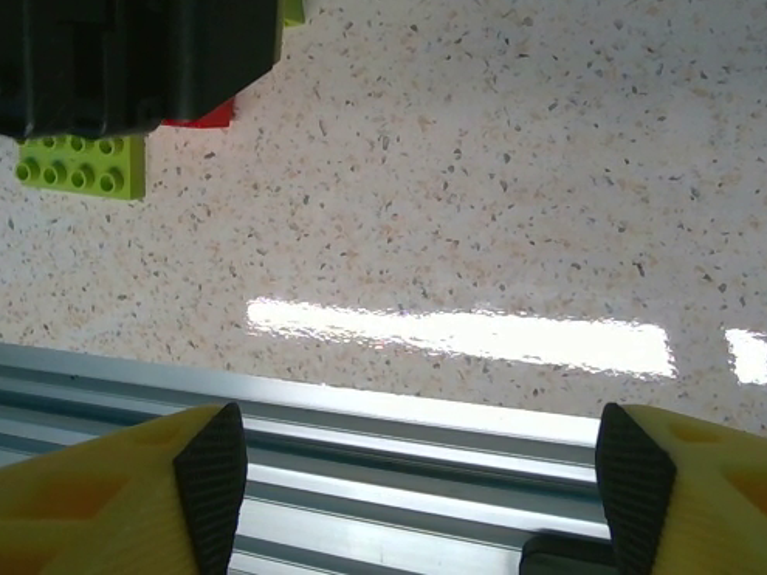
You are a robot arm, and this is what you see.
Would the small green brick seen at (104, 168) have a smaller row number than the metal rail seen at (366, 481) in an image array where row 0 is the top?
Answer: yes
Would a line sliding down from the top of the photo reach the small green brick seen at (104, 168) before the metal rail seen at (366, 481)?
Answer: yes
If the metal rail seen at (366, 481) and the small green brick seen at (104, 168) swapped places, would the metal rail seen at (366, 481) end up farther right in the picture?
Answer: no
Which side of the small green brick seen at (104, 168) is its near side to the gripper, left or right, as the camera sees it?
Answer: right
